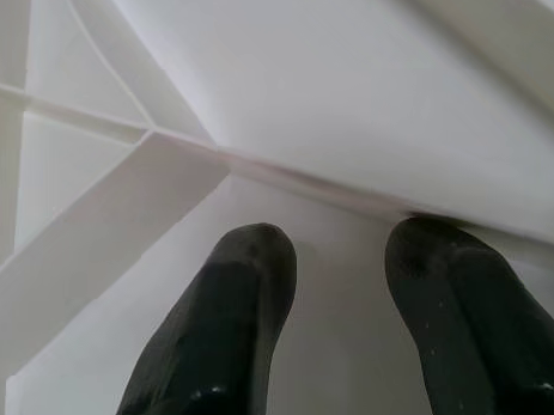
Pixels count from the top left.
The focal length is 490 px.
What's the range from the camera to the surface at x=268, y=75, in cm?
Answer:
~13.5 cm
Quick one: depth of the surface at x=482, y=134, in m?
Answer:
~0.112 m
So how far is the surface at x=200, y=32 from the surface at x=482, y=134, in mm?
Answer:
~85 mm
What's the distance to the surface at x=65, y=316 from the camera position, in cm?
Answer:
~13.1 cm
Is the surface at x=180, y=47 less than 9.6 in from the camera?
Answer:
yep
